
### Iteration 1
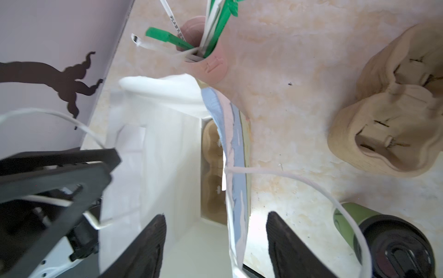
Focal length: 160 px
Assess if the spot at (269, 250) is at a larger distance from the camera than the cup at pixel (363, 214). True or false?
false

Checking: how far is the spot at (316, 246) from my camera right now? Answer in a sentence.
Seen from the camera, the spot at (316, 246) lies at a depth of 13.2 in.

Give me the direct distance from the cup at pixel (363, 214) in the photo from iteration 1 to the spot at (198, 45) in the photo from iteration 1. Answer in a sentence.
Measured in 3D, the distance from the cup at pixel (363, 214) in the photo from iteration 1 to the spot at (198, 45) in the photo from iteration 1 is 17.4 in.


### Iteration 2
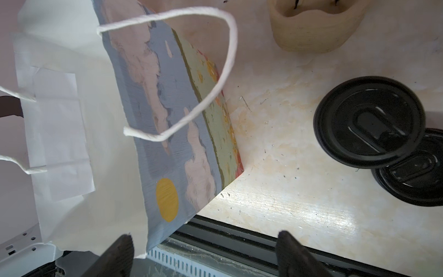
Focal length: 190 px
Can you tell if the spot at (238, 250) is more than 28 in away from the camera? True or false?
false


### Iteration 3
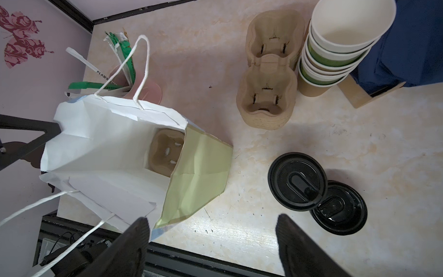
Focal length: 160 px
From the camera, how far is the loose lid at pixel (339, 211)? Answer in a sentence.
The camera is separated from the loose lid at pixel (339, 211) by 13.4 in.

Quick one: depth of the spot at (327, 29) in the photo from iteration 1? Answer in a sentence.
The spot at (327, 29) in the photo from iteration 1 lies at roughly 14.3 in from the camera.

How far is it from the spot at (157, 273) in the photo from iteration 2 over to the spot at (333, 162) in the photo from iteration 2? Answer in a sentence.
Between the spot at (157, 273) in the photo from iteration 2 and the spot at (333, 162) in the photo from iteration 2, the distance is 17.6 in.

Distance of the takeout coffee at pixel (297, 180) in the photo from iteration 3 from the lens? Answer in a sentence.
The estimated depth of the takeout coffee at pixel (297, 180) in the photo from iteration 3 from the camera is 10.7 in.

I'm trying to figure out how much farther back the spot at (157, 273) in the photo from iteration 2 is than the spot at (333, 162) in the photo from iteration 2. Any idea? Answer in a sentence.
From the viewpoint, the spot at (157, 273) in the photo from iteration 2 is farther than the spot at (333, 162) in the photo from iteration 2 by approximately 4.9 in.

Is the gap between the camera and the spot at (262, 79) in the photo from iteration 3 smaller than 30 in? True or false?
true

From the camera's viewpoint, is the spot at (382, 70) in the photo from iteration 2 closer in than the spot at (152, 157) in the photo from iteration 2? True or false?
false

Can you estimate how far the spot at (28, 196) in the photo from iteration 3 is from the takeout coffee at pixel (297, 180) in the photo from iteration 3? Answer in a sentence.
The 3D distance between the takeout coffee at pixel (297, 180) in the photo from iteration 3 and the spot at (28, 196) in the photo from iteration 3 comes to 32.3 in.

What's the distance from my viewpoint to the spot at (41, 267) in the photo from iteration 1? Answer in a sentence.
The spot at (41, 267) in the photo from iteration 1 has a depth from the camera of 10.2 in.

